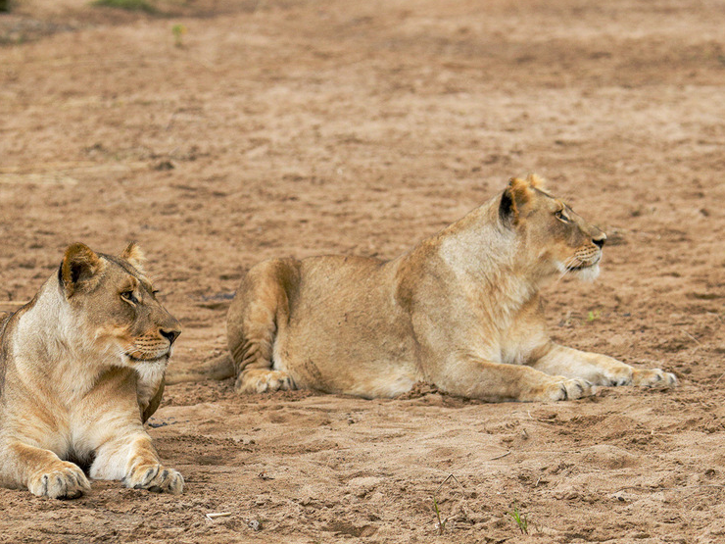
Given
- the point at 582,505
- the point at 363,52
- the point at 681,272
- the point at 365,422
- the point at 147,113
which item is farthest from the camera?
the point at 363,52

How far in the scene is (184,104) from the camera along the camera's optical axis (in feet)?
86.9

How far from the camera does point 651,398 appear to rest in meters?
11.0

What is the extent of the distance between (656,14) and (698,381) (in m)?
24.1

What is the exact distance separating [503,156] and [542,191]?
34.1 ft

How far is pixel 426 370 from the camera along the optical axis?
1200cm

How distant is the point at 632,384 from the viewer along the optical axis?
37.7ft

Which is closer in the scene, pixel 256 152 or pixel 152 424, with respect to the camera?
pixel 152 424

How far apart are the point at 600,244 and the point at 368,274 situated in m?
1.49

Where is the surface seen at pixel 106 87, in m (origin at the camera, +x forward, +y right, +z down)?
(28.25, -3.25, -2.34)

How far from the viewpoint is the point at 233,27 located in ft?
121

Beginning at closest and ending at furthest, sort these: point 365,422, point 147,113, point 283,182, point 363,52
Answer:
point 365,422
point 283,182
point 147,113
point 363,52

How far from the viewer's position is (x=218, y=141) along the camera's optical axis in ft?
78.0

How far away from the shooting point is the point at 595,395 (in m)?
11.2

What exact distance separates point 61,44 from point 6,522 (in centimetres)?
2671

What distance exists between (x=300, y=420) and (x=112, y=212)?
900 cm

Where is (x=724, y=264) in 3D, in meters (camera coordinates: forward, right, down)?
(16.24, 2.63, -0.06)

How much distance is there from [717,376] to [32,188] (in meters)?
10.8

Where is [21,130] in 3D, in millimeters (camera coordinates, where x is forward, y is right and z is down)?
(24742, -3799, -1570)

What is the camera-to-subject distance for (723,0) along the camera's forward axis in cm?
3606

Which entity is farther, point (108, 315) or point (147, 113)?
point (147, 113)

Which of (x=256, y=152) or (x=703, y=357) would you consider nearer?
(x=703, y=357)

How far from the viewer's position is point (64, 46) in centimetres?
3378
